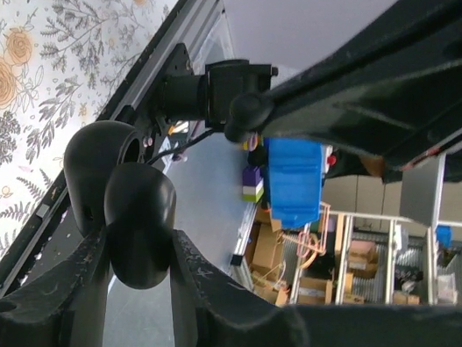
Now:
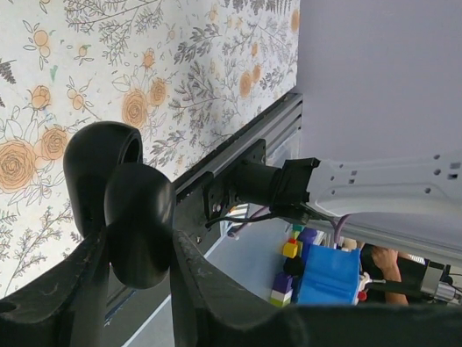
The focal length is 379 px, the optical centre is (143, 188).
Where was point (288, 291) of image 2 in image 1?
[259, 182]
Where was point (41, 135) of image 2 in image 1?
out of view
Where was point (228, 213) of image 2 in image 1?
[166, 138]
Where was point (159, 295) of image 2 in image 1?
hidden
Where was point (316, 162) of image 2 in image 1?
[237, 60]
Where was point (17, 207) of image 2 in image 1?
out of view
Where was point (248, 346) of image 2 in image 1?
on the gripper
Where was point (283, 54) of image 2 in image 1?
out of view
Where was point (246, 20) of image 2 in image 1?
out of view
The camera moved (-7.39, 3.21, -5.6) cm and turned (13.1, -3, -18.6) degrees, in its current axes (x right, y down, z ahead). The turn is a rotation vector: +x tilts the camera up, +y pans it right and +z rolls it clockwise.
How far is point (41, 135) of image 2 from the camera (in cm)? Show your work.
In image 1: out of view, so can't triangulate
Depth by eye ≈ 30.4 cm
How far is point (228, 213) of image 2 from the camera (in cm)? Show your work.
In image 1: (166, 138)
Lens distortion: small
Corrected for the turn = (166, 138) rotated by (-13.1, 3, 18.6) degrees = (186, 237)
Disparity in x = 186 - 228 = -42 px
Pixels from centre = 186 - 143 = 43 px
Depth = (focal length * move right - pixels from centre * move ahead) / disparity = (379 * (-7.39) - 43 * (-5.6)) / (-42) = (-2800.81 - (-240.8)) / (-42) = -2560.01 / (-42) = 61.0 cm
